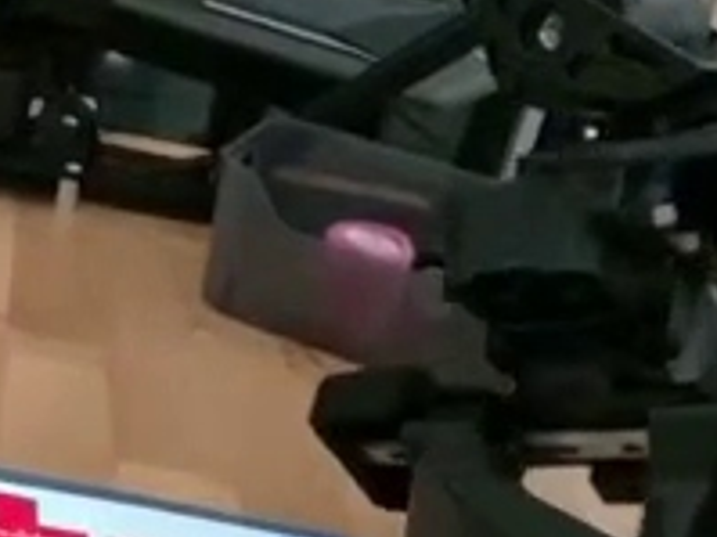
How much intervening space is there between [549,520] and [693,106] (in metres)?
0.366

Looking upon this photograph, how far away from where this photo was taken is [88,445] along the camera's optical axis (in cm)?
49.8

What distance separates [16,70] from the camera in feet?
2.514

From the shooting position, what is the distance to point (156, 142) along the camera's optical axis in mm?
955

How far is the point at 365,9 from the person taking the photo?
135.0 centimetres

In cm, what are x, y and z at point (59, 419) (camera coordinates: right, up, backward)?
(-13.4, -6.8, -51.0)

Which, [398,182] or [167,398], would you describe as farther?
[398,182]

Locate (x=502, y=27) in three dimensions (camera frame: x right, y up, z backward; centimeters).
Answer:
(5.1, 9.1, -47.0)

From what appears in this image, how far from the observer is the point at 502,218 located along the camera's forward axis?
15.70 inches

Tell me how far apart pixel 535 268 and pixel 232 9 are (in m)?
0.883

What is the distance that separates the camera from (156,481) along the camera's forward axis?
491 millimetres

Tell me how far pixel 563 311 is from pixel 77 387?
9.94 inches

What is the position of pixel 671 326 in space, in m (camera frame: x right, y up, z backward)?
(0.089, -0.017, -0.375)

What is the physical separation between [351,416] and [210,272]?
0.256 metres

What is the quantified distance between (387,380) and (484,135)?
1.671 ft

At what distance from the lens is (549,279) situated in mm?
385

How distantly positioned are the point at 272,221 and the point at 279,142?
0.137 meters

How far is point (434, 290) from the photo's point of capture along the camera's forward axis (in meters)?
0.666

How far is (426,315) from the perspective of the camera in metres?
0.670
